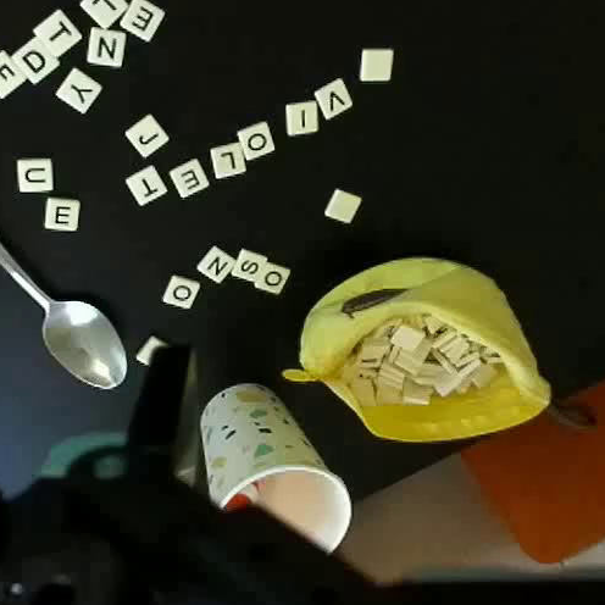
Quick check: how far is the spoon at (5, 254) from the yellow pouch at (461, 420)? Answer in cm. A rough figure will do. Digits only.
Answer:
33
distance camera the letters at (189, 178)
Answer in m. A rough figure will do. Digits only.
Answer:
0.55
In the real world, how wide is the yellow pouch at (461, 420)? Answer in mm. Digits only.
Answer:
127
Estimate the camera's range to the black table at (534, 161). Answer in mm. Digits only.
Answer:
603
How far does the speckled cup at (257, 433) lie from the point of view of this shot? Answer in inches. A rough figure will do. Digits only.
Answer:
22
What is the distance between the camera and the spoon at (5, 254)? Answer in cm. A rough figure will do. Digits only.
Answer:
54
